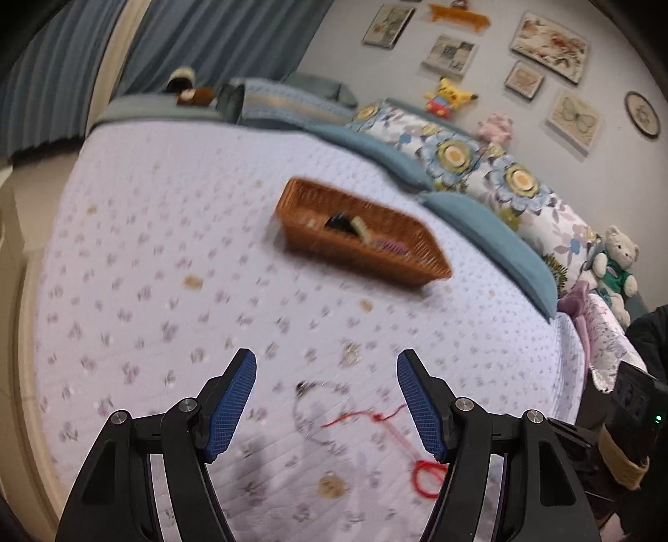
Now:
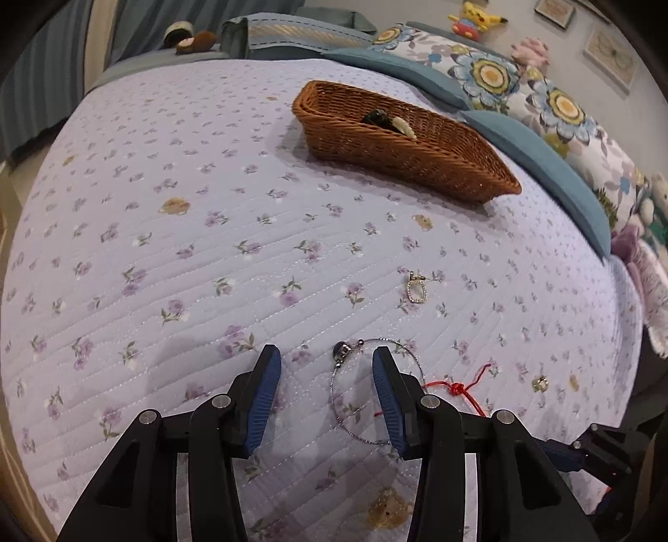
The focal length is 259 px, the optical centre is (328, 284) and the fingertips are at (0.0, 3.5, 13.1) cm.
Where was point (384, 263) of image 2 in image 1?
[332, 335]
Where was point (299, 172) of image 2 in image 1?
[277, 263]
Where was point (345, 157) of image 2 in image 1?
[312, 251]
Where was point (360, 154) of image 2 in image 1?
[324, 251]
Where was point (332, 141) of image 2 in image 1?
[303, 241]
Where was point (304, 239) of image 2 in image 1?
[280, 317]
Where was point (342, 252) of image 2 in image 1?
[305, 327]
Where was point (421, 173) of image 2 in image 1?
[370, 265]
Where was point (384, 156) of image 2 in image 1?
[342, 253]
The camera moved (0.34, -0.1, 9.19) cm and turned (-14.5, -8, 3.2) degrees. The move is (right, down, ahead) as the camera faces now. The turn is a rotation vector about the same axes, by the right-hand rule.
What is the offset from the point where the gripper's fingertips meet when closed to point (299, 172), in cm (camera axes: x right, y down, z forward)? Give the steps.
In image 1: (277, 263)
Lens distortion: too large to triangulate
Estimated depth ~ 22.4 cm
Right of the camera ~ -2.7 cm
Down from the camera ~ -10.5 cm
Offset = (right, down, depth) - fingertips = (-2.7, -10.5, 22.4) - (0.0, 3.5, 13.1) = (-2.7, -14.0, 9.3) cm
Would closing now pinch that exact spot? no
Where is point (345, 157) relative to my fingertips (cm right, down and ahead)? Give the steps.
In image 1: (312, 251)
Lens distortion: too large to triangulate
Estimated depth ~ 25.5 cm
Right of the camera ~ 1.8 cm
Down from the camera ~ -13.8 cm
Offset = (right, down, depth) - fingertips = (1.8, -13.8, 25.5) - (0.0, 3.5, 13.1) = (1.8, -17.3, 12.4) cm
Would closing now pinch that exact spot? no
